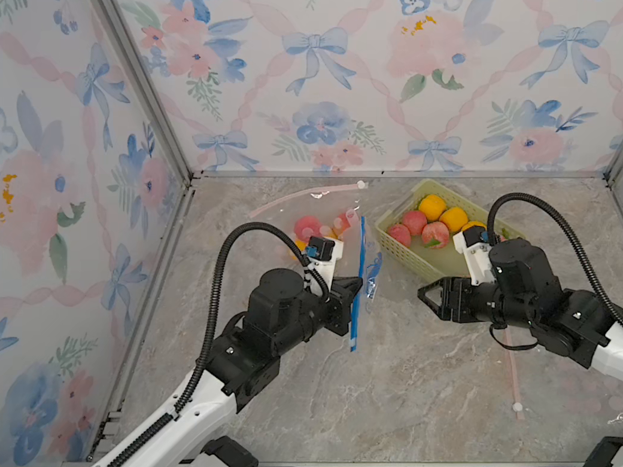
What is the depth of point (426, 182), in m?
1.10
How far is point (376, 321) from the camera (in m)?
0.96
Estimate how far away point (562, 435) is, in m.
0.82
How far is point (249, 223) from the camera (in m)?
0.55
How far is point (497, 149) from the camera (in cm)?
120.3
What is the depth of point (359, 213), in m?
1.01
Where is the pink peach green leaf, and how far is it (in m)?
(432, 232), 1.029 m
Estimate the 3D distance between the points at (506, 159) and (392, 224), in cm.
40.2
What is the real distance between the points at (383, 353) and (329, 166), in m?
0.56
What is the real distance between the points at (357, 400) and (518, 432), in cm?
30.2
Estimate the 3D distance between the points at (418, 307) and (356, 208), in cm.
25.6
